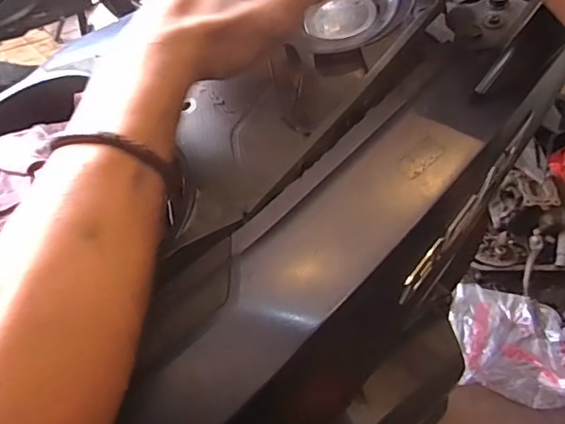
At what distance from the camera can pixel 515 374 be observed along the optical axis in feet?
3.25

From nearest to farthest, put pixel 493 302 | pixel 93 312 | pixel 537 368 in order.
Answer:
pixel 93 312, pixel 537 368, pixel 493 302

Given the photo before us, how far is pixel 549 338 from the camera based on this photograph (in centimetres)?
103.1

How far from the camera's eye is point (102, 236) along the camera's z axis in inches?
9.48

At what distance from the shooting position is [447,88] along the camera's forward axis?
0.34 m

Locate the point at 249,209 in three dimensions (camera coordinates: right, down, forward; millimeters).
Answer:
(-20, -1, 305)

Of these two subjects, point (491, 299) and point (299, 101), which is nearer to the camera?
point (299, 101)

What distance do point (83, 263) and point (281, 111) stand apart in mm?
166

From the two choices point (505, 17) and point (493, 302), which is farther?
point (493, 302)

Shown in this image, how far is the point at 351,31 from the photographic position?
0.38 m

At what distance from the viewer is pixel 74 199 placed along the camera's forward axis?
24.1cm

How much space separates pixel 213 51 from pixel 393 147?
12.4 cm

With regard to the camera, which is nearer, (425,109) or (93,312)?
(93,312)

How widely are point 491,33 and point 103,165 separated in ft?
0.84

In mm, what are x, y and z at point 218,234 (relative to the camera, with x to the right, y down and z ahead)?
(-36, 13, 294)

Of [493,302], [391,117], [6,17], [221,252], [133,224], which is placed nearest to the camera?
[133,224]

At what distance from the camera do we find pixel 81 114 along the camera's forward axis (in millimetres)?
299

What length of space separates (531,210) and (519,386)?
1.320 ft

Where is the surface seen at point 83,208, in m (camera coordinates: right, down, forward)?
(-0.091, -0.001, 0.240)

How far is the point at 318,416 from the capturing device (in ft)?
1.57

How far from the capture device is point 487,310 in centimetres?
110.6

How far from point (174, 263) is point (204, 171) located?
6.8cm

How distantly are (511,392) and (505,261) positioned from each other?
0.28 metres
